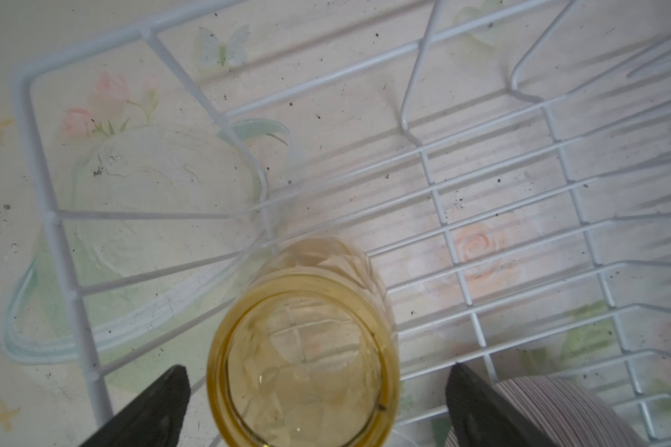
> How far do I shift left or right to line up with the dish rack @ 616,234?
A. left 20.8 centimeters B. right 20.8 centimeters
B.
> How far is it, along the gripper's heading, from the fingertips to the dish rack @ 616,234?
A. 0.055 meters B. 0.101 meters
B.
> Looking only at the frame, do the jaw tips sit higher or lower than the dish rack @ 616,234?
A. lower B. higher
A.
